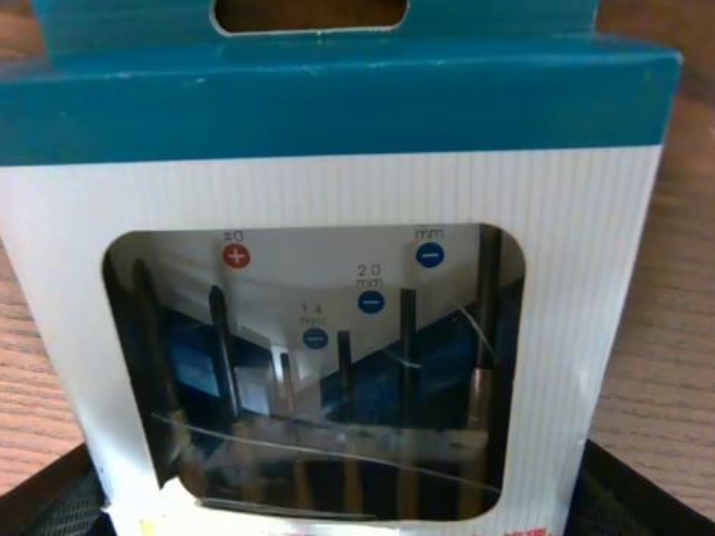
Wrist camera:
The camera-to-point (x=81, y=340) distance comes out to 63 mm.
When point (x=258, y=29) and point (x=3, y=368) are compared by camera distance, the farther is point (x=3, y=368).
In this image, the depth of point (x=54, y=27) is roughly 59 mm.
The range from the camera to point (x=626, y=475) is 68 mm.
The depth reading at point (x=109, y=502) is 77 mm.
